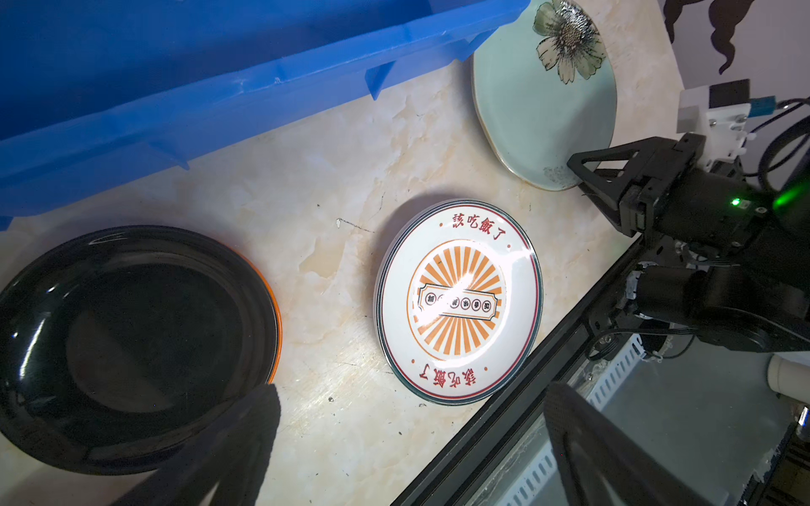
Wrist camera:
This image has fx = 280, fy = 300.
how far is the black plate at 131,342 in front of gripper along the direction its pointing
8.6cm

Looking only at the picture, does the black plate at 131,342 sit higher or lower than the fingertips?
higher

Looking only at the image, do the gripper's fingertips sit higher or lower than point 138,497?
higher

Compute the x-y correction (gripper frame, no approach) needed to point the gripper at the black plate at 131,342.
18.9cm left, 5.7cm down

